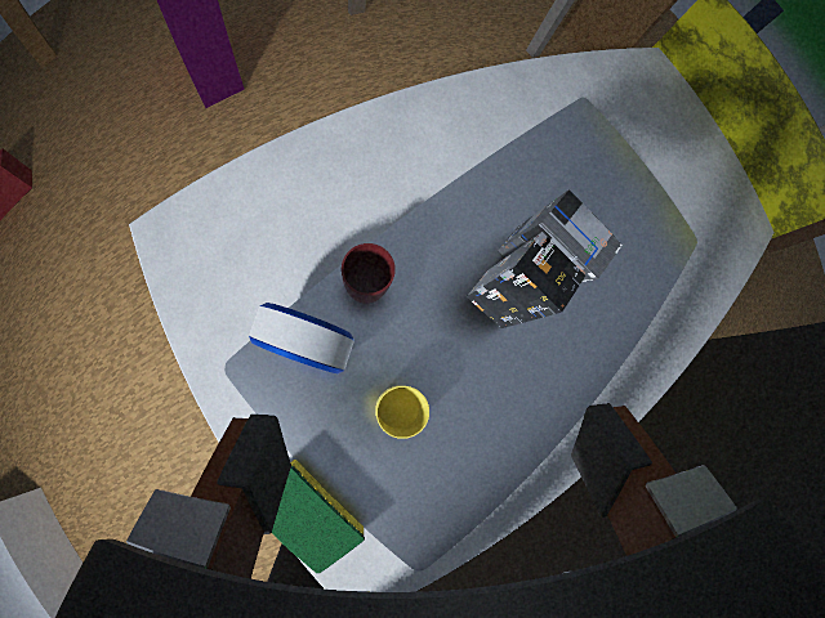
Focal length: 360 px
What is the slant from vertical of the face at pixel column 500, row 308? roughly 0°
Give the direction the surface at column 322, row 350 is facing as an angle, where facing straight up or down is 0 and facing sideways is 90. roughly 34°
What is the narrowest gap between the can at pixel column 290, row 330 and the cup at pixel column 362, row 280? roughly 3 cm
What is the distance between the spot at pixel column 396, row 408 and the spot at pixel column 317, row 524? roughly 13 cm
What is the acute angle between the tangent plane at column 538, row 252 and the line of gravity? roughly 89°
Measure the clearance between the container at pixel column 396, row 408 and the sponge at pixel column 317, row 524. roughly 8 cm
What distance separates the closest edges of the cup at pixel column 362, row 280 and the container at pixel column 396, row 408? roughly 8 cm
